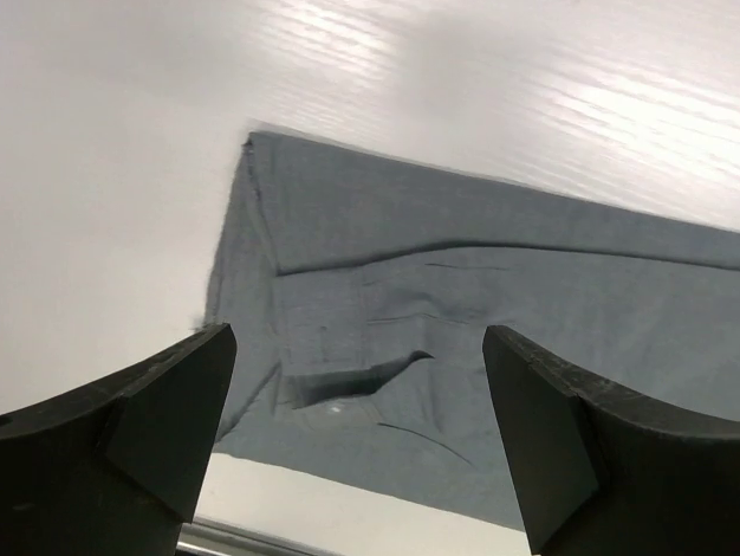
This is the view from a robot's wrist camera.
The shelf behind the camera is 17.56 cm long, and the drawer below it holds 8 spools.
Let me check the distance from the grey shirt @ column 467, row 312 to the spot at pixel column 91, row 490. [cm]
=> About 22.6 centimeters
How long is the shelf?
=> 17.56 cm
Depth estimate for the spot at pixel column 7, row 147, please. [cm]
=> About 26.5 centimeters
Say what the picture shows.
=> A robot gripper's view of a folded, wrinkled grey cloth item lying on a pale surface.
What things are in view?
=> A grey piece of fabric that looks like a garment, a pale surface, and two dark gripper fingers.
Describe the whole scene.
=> A grey cloth item, probably a garment, lies folded and creased on a whitish surface. Two dark gripper fingers reach in from the lower corners, and bright light reflects off the surface at the top.
Depth comparison between the spot at pixel column 298, row 51 and the grey shirt @ column 467, row 312: which is farther?
=> The grey shirt @ column 467, row 312
If you stretched a string from the spot at pixel column 729, row 99 straight to the spot at pixel column 7, row 147, how long would it be in cm?
=> About 38.3 centimeters
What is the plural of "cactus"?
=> Cacti or cactuses
